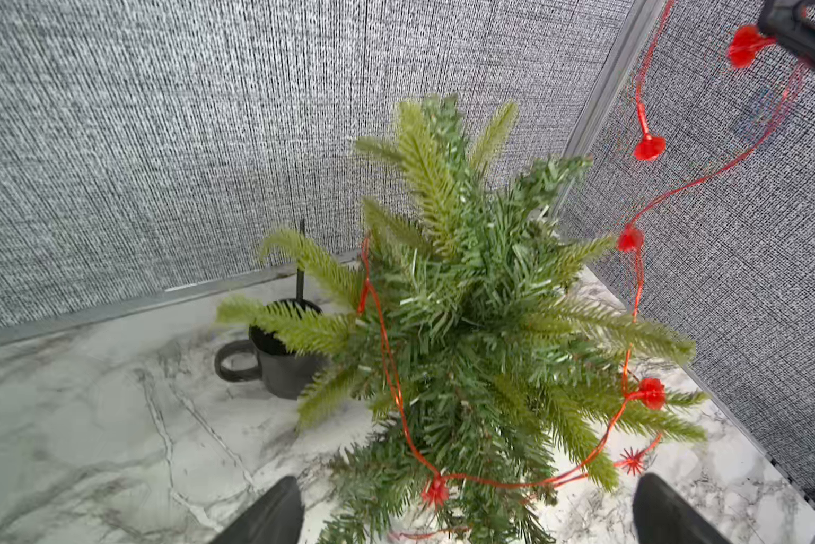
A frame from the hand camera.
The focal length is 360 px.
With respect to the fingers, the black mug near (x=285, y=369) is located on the left.
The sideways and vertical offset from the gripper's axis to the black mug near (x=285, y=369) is 20 centimetres left and 17 centimetres down.
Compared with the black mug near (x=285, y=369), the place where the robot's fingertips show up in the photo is lower.
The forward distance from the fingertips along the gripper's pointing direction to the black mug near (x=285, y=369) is 26 centimetres.
